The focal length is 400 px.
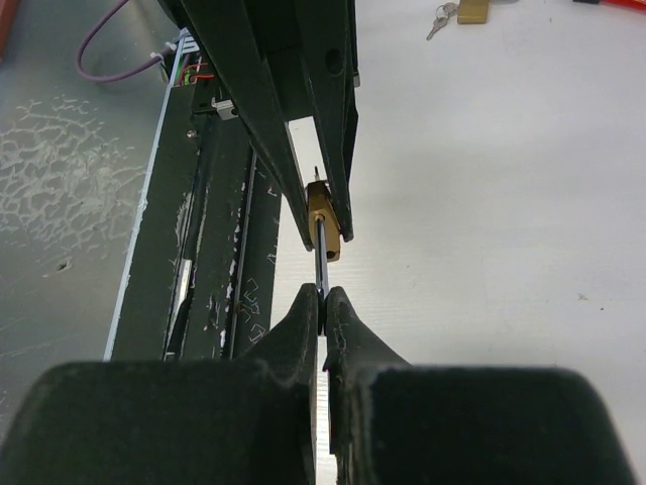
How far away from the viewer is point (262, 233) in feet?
1.386

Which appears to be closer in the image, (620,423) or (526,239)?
(620,423)

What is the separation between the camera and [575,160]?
0.359 m

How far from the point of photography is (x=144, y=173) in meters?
0.466

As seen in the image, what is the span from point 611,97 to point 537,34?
0.106m

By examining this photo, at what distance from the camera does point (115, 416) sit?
1.26 inches

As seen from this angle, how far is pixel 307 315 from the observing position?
0.110 metres

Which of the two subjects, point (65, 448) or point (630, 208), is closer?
point (65, 448)

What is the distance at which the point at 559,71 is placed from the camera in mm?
395

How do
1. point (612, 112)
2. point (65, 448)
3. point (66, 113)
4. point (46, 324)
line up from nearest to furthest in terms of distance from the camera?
1. point (65, 448)
2. point (612, 112)
3. point (46, 324)
4. point (66, 113)

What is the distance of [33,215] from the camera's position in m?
0.485

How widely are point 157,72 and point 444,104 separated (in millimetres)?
381

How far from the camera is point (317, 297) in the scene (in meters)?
0.132

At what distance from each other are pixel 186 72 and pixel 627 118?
0.501 metres

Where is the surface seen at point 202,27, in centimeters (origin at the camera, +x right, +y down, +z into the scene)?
(-4.4, -7.8, 14.0)

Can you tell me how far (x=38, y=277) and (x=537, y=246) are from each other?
1.722 feet

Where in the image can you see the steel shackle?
(321, 265)

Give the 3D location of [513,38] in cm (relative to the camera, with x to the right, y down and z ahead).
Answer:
(20.2, -22.5, 42.2)
